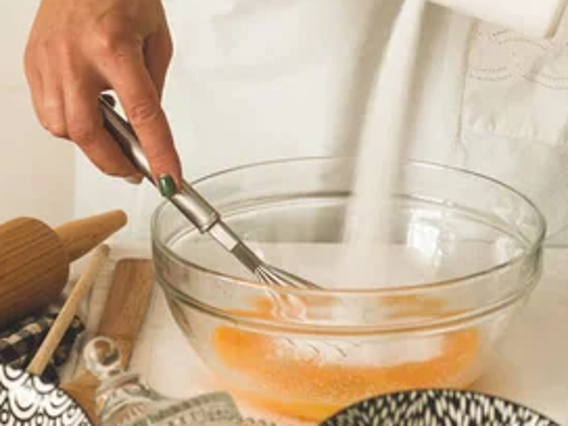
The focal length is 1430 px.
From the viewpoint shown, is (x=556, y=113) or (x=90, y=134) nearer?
(x=90, y=134)

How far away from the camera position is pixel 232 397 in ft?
2.93

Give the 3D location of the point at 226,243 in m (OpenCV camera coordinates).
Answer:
(-0.04, 0.02, 0.95)

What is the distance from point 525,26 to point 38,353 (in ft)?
1.22

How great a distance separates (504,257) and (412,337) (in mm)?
194

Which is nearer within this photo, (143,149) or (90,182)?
(143,149)

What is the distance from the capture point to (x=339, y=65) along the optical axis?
1.32m

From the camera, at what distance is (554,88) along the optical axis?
1.33 meters

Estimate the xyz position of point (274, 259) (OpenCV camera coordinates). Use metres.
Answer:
(-0.01, 0.03, 1.06)

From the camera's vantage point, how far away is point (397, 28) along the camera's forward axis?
1.26m

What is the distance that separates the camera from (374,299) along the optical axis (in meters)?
0.84

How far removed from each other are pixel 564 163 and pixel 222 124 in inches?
12.8

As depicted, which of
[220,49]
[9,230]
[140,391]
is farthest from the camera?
[220,49]

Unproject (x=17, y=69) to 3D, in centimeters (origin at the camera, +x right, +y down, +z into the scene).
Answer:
(-33, -18, 176)

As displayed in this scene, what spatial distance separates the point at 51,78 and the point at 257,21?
382 millimetres

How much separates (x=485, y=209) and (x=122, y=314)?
28cm

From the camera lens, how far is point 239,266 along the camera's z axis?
1046 millimetres

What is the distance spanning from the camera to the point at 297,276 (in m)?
1.01

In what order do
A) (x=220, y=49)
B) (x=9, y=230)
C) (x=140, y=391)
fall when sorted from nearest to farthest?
(x=140, y=391)
(x=9, y=230)
(x=220, y=49)

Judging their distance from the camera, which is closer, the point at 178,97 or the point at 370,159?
the point at 370,159

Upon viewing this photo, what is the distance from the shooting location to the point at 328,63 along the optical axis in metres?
1.32

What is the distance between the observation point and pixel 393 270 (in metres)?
1.04

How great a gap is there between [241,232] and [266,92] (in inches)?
11.3
